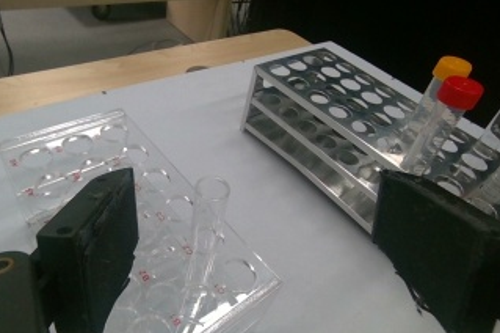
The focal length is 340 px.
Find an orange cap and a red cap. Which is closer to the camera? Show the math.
Orange cap: at (452, 65), depth ≈ 23.2 cm
Red cap: at (461, 90), depth ≈ 19.1 cm
Depths: 19.1 < 23.2
Closer to the camera: red cap
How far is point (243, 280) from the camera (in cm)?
15.8
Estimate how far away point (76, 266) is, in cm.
6.5
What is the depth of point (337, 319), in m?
0.228
